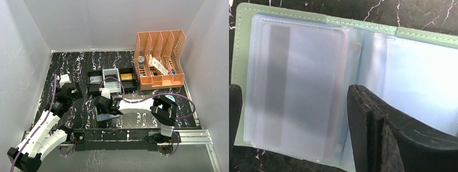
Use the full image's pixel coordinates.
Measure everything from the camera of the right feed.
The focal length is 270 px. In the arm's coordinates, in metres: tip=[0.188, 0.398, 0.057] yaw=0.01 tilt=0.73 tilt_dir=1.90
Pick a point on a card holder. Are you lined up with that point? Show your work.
Card holder: at (301, 84)
Going straight down, the gripper lands at: (309, 74)
Gap right in the image ≈ -0.005 m
Gap up in the image ≈ -0.008 m
Image right, in the arm's axes = (cos(yaw), sin(yaw)) = (cos(0.01), sin(0.01)) = (1.000, 0.010)
Image up, in the arm's axes = (-sin(yaw), cos(yaw)) = (-0.010, 1.000)
Move = gap right × image right + gap up × image up = -0.005 × (1.000, 0.010) + (-0.008) × (-0.010, 1.000) = (-0.005, -0.008) m
Target = tip + move = (0.188, 0.398) + (-0.005, -0.008) = (0.183, 0.390) m
Distance to move = √((-0.005)² + (-0.008)²) = 0.009 m
Lined up (within 0.02 m)? 0.009 < 0.02, so yes
